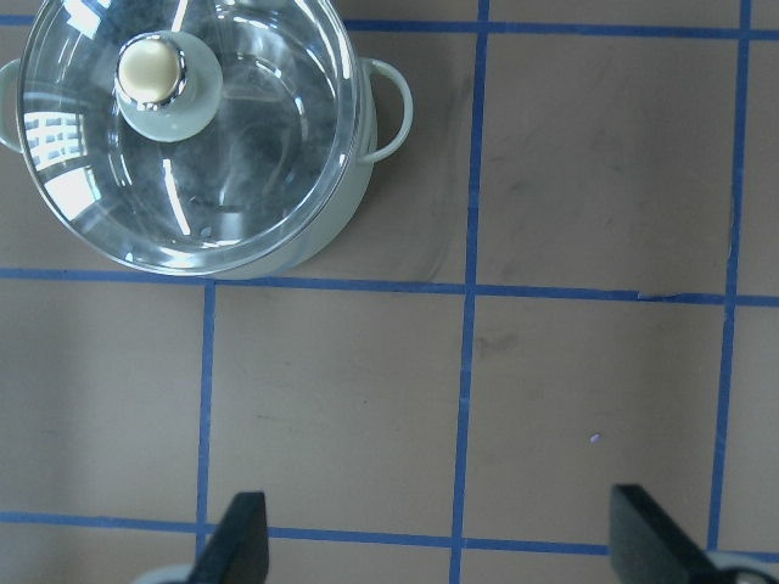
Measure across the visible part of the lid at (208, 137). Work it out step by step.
True span ≈ 23.5 cm
Edge pixels: (23, 137), (353, 137)
Apparent span = 353 - 23 = 330 px
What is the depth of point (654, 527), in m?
0.119
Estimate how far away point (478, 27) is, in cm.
50.9
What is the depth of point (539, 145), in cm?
51.2
